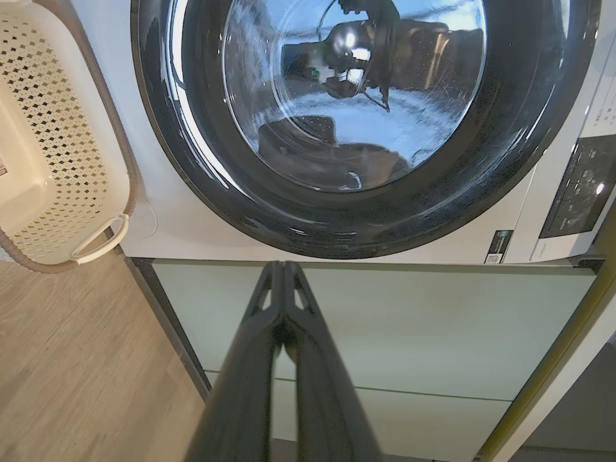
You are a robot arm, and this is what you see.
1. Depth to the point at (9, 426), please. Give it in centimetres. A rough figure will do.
40 centimetres
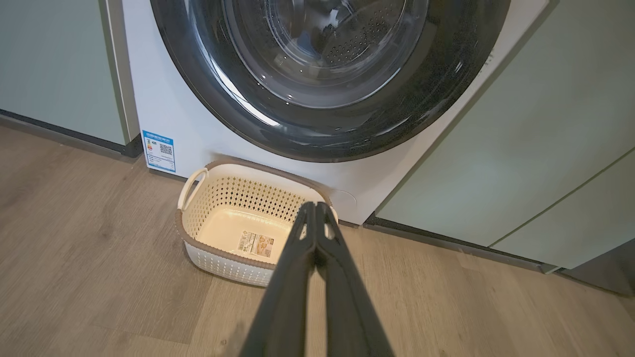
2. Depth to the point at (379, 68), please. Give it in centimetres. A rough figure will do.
39 centimetres
